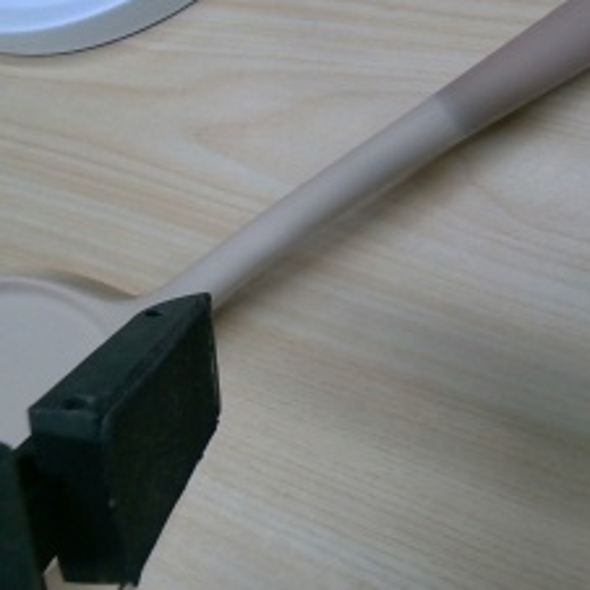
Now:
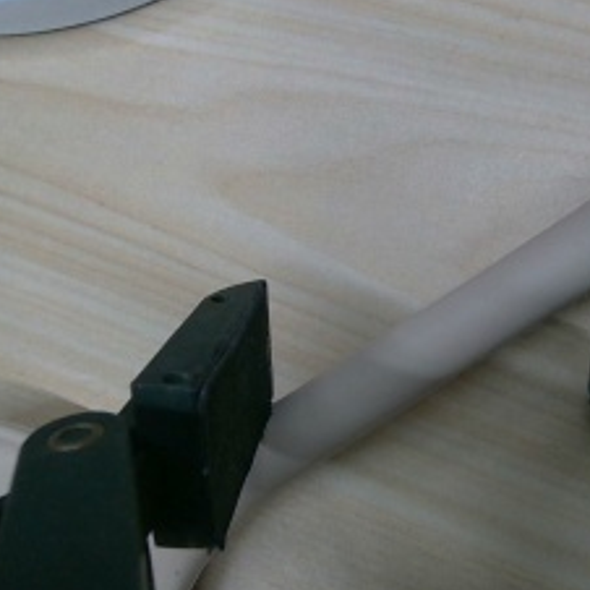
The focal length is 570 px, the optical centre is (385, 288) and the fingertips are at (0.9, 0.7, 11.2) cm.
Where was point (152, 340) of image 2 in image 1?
[149, 237]
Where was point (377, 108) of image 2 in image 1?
[298, 76]
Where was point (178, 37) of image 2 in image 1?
[173, 43]
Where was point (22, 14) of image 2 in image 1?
[75, 36]
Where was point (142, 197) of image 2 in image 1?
[146, 146]
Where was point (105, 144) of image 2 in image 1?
[124, 115]
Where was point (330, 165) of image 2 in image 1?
[266, 116]
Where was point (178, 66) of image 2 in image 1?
[172, 62]
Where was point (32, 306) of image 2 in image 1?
[74, 221]
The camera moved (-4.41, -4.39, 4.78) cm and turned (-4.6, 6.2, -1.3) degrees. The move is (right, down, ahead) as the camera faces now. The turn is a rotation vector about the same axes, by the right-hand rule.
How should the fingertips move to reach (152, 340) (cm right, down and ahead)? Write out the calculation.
Same point in image 1: (149, 237)
Lens distortion: small
Without the rotation = (149, 237) rotated by (4.6, -6.2, 1.3) degrees = (72, 180)
Shift in y = 180 − 340 = -160 px
Pixels from centre = 180 − 288 = -108 px
Depth = (focal length × move down − pixels from centre × move ahead) / shift = (570 × (-4.39) − (-108) × 4.78) / (-160) = (-2502.3 − (-516.24)) / (-160) = -1986.06 / (-160) = 12.4 cm
Right of the camera = (x − centre x) × depth / focal length = (152 − 385) × 12.4 / 570 = -5.1 cm
Down from the camera = (y − centre y) × depth / focal length = (340 − 288) × 12.4 / 570 = 1.1 cm
From the fingertips = (right, down, depth) − fingertips = (-5.1, 1.1, 12.4) − (0.9, 0.7, 11.2) = (-6.0, 0.4, 1.2) cm
Would the fingertips close on that exact spot? no
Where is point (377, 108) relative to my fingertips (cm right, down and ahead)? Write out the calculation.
Same point in image 1: (298, 76)
Lens distortion: small
Without the rotation = (298, 76) rotated by (4.6, -6.2, 1.3) degrees = (235, 14)
Shift in x = 235 − 377 = -142 px
Pixels from centre = 235 − 385 = -150 px
Depth = (focal length × move right − pixels from centre × move ahead) / shift = (570 × (-4.41) − (-150) × 4.78) / (-142) = (-2513.7 − (-717)) / (-142) = -1796.7 / (-142) = 12.7 cm
Right of the camera = (x − centre x) × depth / focal length = (377 − 385) × 12.7 / 570 = -0.2 cm
Down from the camera = (y − centre y) × depth / focal length = (108 − 288) × 12.7 / 570 = -4.0 cm
From the fingertips = (right, down, depth) − fingertips = (-0.2, -4.0, 12.7) − (0.9, 0.7, 11.2) = (-1.1, -4.7, 1.5) cm
Would the fingertips close on that exact spot? no
